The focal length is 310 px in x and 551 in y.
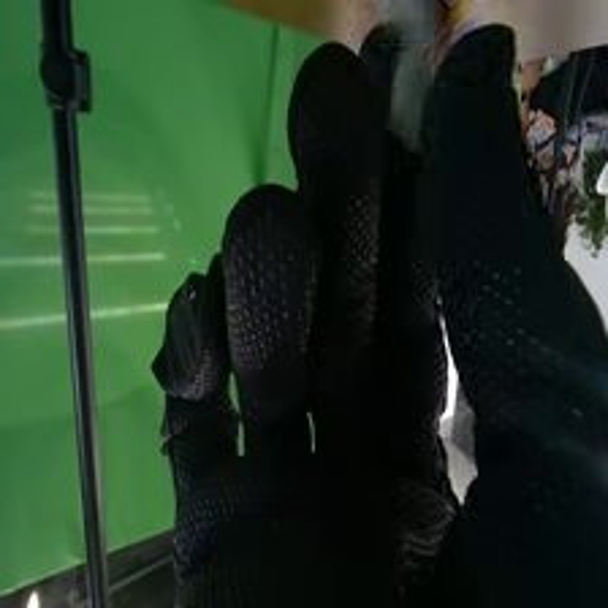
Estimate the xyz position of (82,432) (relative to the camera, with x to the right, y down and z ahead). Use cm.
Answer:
(-23.6, 7.8, 32.0)

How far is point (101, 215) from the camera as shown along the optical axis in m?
0.909

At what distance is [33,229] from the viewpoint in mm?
890

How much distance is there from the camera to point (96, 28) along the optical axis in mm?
834

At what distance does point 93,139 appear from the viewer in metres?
0.877

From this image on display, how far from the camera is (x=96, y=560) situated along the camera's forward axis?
13.64 inches

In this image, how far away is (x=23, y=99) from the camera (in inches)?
33.14

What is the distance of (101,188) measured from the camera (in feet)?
2.952

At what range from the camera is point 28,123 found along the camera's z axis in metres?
0.855

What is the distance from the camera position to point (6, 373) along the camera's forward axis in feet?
2.965
